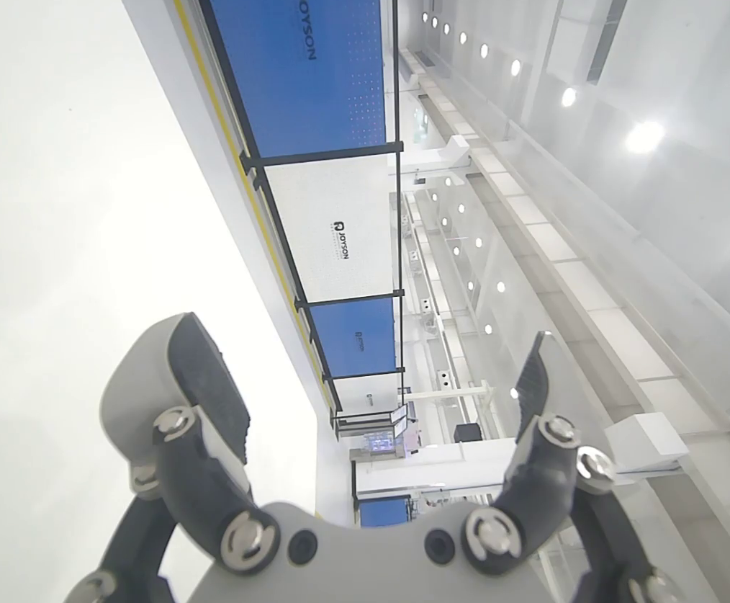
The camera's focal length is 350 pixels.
- camera depth of the point at [684, 108]: 3.04 metres.
- camera depth of the point at [581, 254]: 4.72 metres.
- camera depth of the point at [186, 58]: 1.70 metres.
- camera depth of the point at [247, 198]: 2.26 metres.
- camera depth of the point at [323, 155]: 2.20 metres.
